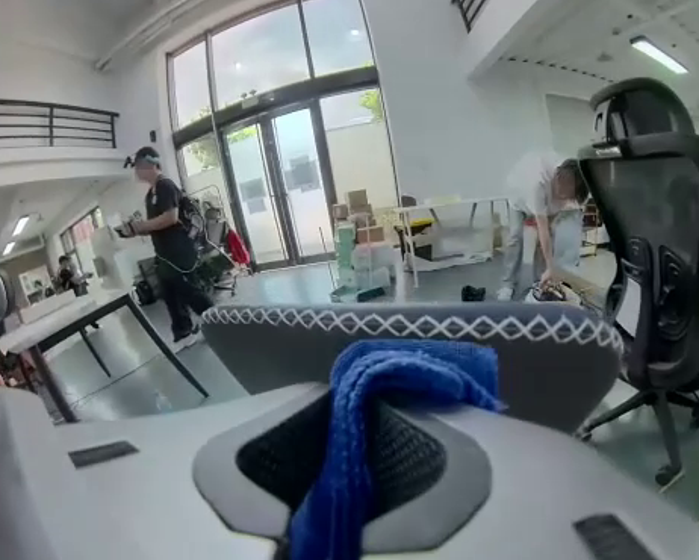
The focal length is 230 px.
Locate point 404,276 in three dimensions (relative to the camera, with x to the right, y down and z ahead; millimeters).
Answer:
(612, -40, 2497)

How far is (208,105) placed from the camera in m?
2.790

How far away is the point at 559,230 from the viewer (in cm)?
228.5

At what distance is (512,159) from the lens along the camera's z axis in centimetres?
247.7

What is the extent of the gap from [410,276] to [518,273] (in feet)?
3.593

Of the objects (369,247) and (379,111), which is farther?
(379,111)

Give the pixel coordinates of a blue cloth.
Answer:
(389,382)

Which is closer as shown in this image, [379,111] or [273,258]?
[379,111]

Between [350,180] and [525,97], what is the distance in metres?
2.798

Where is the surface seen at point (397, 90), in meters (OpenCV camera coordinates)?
(0.596, -2.398, 2.349)

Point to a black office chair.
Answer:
(654,221)

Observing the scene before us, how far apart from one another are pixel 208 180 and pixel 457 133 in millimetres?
3822

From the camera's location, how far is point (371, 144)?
9.478ft

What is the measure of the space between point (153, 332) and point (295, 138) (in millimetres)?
3066

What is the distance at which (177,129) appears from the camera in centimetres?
294.7

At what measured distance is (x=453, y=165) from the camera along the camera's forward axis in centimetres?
262.2

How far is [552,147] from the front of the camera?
91.41 inches

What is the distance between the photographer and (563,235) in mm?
2301

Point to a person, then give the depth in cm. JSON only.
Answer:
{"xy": [164, 258], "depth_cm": 161.1}

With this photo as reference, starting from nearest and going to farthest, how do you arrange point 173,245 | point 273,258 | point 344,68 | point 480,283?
point 173,245, point 480,283, point 344,68, point 273,258
